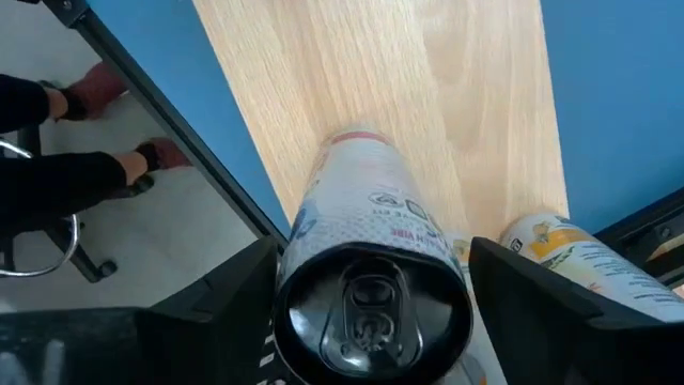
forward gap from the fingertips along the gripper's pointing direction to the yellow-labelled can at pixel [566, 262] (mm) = 76
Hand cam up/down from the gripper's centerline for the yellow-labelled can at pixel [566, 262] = down
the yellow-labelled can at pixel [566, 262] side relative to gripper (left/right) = right
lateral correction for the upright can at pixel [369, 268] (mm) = left 5
